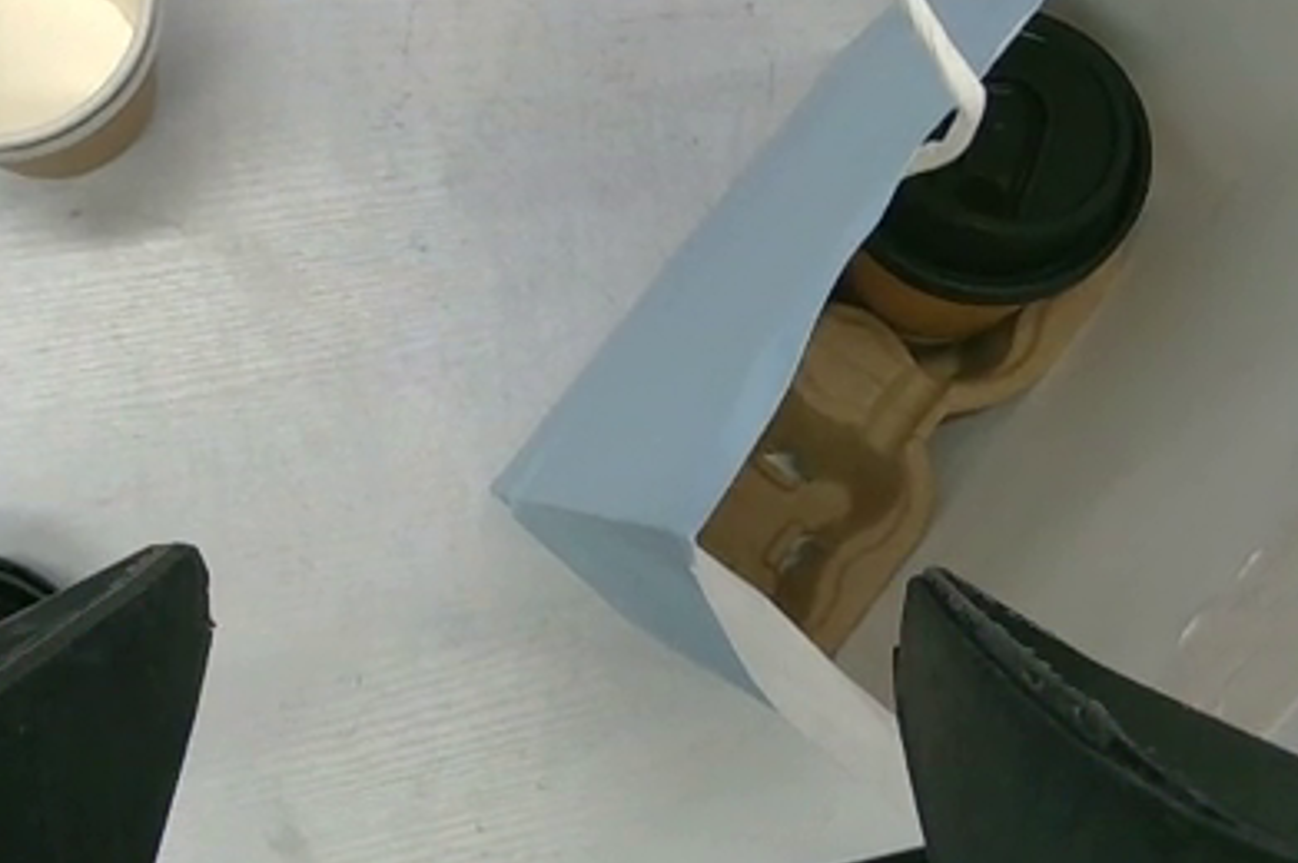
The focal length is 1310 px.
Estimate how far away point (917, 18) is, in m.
0.184
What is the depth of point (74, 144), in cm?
34.4
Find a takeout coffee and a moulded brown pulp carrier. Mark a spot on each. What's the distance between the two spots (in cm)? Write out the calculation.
Takeout coffee: pixel (1014, 160), depth ≈ 35.4 cm
Moulded brown pulp carrier: pixel (848, 472), depth ≈ 43.5 cm
Difference across the image ≈ 9.2 cm
Depth difference = 43.5 - 35.4 = 8.1 cm
Distance = √(difference across the image² + depth difference²) = √(9.2² + 8.1²) = 12.3 cm
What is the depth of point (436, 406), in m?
0.452
